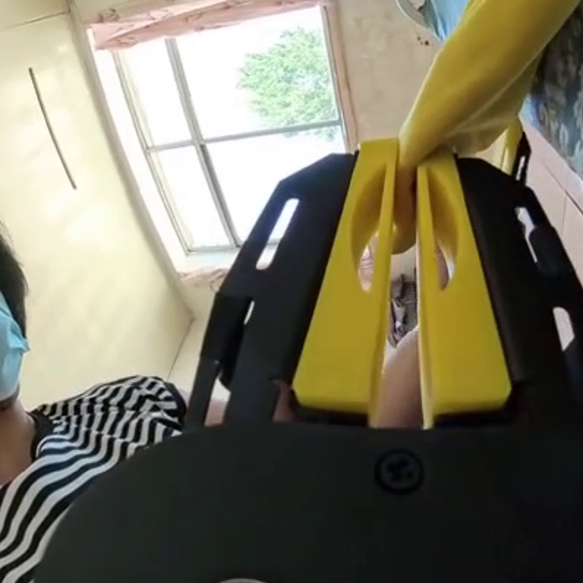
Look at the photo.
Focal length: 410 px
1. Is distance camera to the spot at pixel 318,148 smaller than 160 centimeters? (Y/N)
N
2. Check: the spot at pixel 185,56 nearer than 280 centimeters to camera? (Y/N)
N
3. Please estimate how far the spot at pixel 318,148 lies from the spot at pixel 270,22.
Somewhere around 131 centimeters.
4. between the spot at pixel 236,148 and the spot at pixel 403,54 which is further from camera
The spot at pixel 236,148 is deeper.
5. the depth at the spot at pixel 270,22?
Estimated at 307 centimeters.
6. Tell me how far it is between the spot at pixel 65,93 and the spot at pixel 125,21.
89 centimeters
